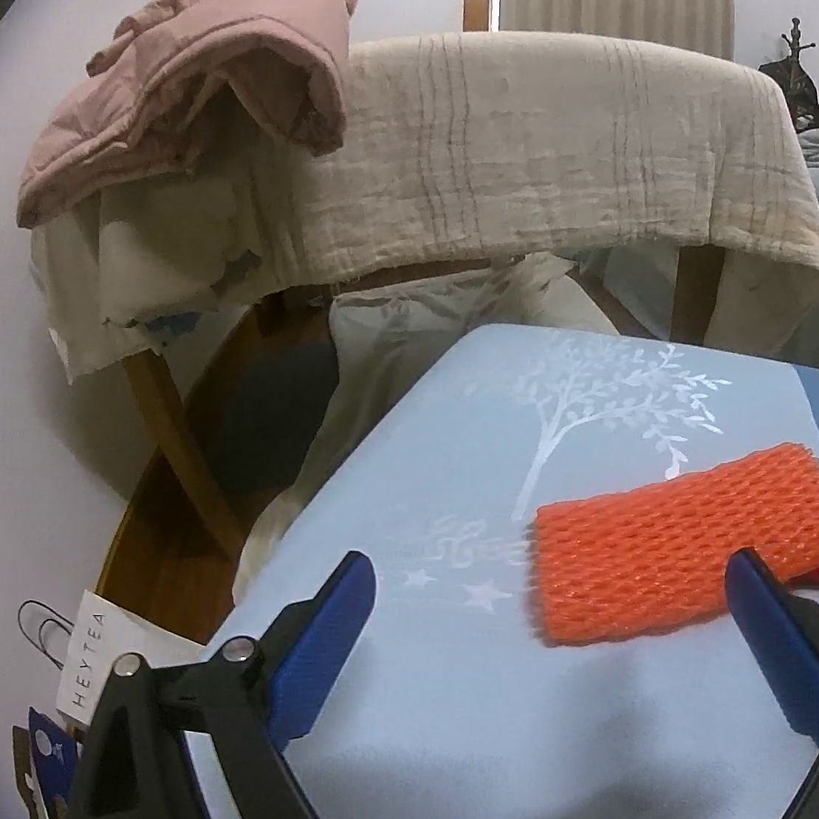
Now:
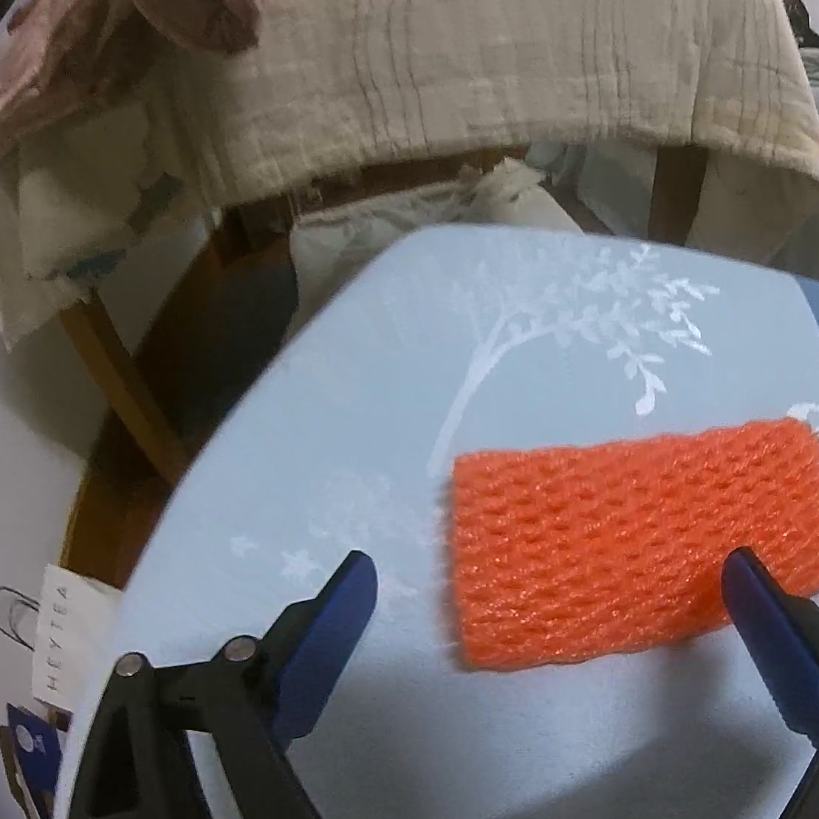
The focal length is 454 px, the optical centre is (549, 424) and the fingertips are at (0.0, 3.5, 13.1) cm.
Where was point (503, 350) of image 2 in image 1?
[564, 431]
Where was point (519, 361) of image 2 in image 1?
[577, 440]
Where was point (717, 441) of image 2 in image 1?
[724, 472]
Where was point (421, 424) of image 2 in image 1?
[505, 484]
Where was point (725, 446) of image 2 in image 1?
[730, 474]
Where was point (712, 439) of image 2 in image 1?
[720, 472]
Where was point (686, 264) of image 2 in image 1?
[704, 361]
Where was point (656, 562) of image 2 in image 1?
[680, 559]
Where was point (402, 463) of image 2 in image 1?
[492, 509]
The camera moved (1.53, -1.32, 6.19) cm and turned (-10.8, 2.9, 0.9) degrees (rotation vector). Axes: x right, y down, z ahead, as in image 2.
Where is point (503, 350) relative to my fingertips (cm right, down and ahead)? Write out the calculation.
In image 1: (564, 431)
Lens distortion: small
With the camera's turn undone = (564, 431) rotated by (10.8, -2.9, -0.9) degrees = (540, 345)
Shift in x = 540 - 503 = 37 px
Pixels from centre = 540 - 549 = -9 px
Depth = (focal length * move right - pixels from centre * move ahead) / shift = (454 * 1.53 - (-9) * 6.19) / 37 = (694.62 - (-55.71)) / 37 = 750.33 / 37 = 20.3 cm
Right of the camera = (x - centre x) * depth / focal length = (503 - 549) * 20.3 / 454 = -2.1 cm
Down from the camera = (y - centre y) * depth / focal length = (350 - 424) * 20.3 / 454 = -3.3 cm
Offset = (right, down, depth) - fingertips = (-2.1, -3.3, 20.3) - (0.0, 3.5, 13.1) = (-2.1, -6.8, 7.2) cm
Would the fingertips close on that exact spot? no
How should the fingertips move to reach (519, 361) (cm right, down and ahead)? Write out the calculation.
In image 1: (577, 440)
Lens distortion: small
With the camera's turn undone = (577, 440) rotated by (10.8, -2.9, -0.9) degrees = (554, 354)
Shift in x = 554 - 519 = 35 px
Pixels from centre = 554 - 549 = 5 px
Depth = (focal length * move right - pixels from centre * move ahead) / shift = (454 * 1.53 - 5 * 6.19) / 35 = (694.62 - 30.95) / 35 = 663.67 / 35 = 19.0 cm
Right of the camera = (x - centre x) * depth / focal length = (519 - 549) * 19.0 / 454 = -1.3 cm
Down from the camera = (y - centre y) * depth / focal length = (361 - 424) * 19.0 / 454 = -2.6 cm
Offset = (right, down, depth) - fingertips = (-1.3, -2.6, 19.0) - (0.0, 3.5, 13.1) = (-1.3, -6.1, 5.9) cm
Would the fingertips close on that exact spot? no
